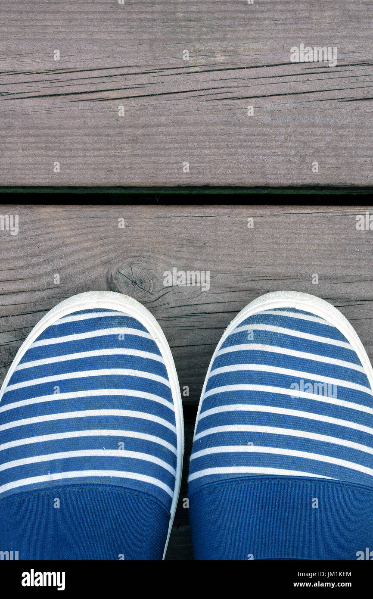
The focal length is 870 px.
> real length of the wood knot? Roughly is fine. Answer in a sentence.
The true length of the wood knot, not its pixel size, is 0.03 m.
> The wood knot is how far from the camera? Roughly is fine. Answer in a sentence.
In camera coordinates, the wood knot has a depth of 0.49 m.
